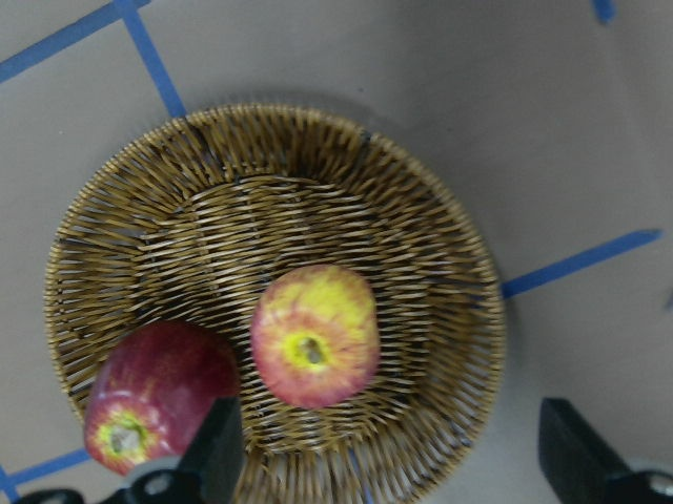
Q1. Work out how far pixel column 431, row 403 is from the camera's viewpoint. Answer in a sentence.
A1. It's 285 mm away.

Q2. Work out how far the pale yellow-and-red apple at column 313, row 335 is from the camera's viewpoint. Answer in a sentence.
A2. It's 224 mm away.

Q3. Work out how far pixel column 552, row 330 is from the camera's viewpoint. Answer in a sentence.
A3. It's 286 mm away.

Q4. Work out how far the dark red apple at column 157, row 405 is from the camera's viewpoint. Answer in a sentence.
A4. It's 235 mm away.

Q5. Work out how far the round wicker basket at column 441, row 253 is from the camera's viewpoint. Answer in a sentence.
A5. It's 265 mm away.

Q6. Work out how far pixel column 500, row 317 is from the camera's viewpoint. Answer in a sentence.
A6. It's 257 mm away.

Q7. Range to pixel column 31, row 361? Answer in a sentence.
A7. The depth is 304 mm.

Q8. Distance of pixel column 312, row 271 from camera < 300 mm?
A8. Yes

